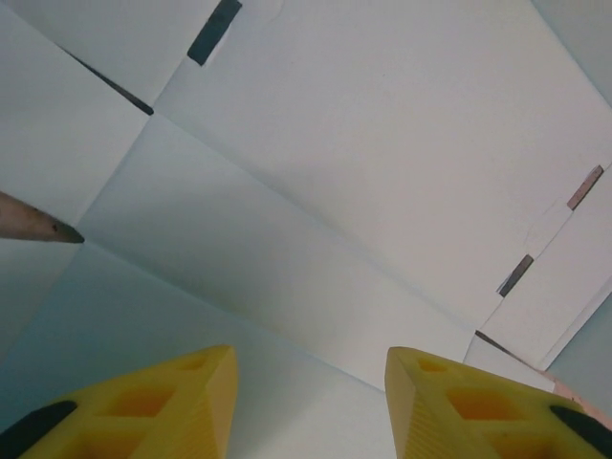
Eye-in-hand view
what depth is the spot at pixel [239, 407] at
11.4 cm
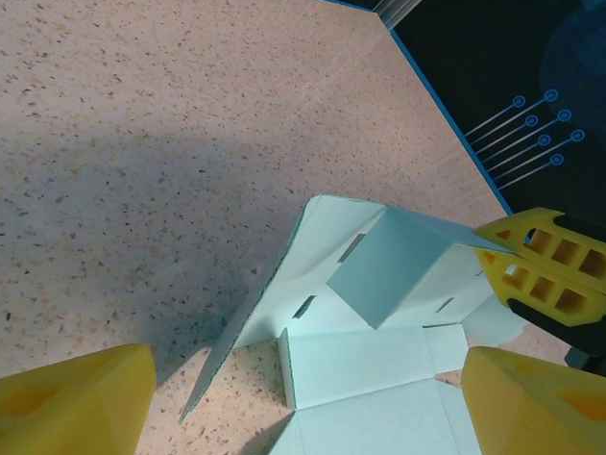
what depth is the spot at pixel [165, 283] at
18.6 cm
